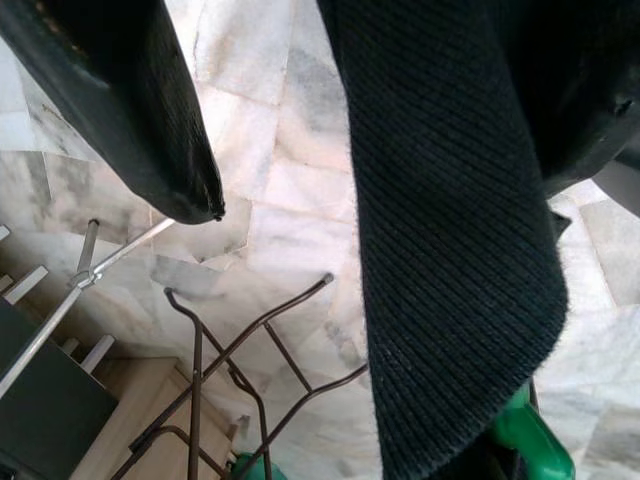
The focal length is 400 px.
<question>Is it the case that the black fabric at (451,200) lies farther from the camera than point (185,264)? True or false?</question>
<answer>False</answer>
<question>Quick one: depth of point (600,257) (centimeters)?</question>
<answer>90.3 cm</answer>
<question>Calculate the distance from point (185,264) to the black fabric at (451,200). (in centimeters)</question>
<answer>117.6 cm</answer>
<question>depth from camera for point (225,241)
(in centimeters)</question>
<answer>108.0 cm</answer>
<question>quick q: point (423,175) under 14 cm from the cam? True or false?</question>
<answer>True</answer>
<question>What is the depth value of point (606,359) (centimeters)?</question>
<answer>104.8 cm</answer>
